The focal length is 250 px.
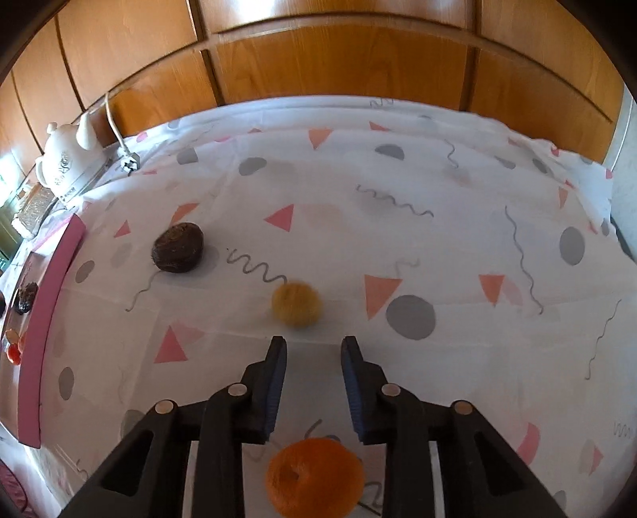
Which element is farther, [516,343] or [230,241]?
[230,241]

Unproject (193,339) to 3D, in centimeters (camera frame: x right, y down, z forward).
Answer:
(-7.4, 3.8, 13.6)

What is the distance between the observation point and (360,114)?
0.869 ft

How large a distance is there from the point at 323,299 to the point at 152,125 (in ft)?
1.610

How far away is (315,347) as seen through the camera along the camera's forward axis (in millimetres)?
129

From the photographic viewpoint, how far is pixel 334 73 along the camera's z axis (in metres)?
0.255

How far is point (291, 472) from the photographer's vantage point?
7.2 cm

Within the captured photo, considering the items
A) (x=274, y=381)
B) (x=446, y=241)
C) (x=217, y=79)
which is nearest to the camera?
(x=274, y=381)

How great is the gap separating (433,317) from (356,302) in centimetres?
4.8

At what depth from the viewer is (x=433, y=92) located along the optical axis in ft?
0.802

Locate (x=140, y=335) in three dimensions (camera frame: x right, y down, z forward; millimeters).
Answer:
(-122, 41, 138)

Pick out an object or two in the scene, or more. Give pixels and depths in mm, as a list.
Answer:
- small orange [315,474]: 69 mm
- blurred yellow fruit [297,304]: 129 mm
- dark brown fruit [178,248]: 155 mm

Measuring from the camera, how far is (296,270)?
158 millimetres

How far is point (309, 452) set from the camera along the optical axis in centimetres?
7.8

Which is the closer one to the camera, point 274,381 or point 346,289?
point 274,381

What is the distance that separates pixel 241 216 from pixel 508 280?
21.5cm

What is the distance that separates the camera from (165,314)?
0.146 m

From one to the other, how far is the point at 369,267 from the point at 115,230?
0.270 meters
